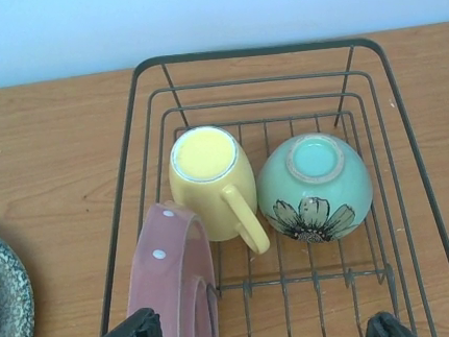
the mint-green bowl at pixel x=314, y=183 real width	0.107 meters
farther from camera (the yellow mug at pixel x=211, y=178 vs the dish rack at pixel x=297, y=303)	the dish rack
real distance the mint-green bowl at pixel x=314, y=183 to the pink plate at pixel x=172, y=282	0.181 meters
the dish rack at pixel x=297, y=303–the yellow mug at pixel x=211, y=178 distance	0.156 meters
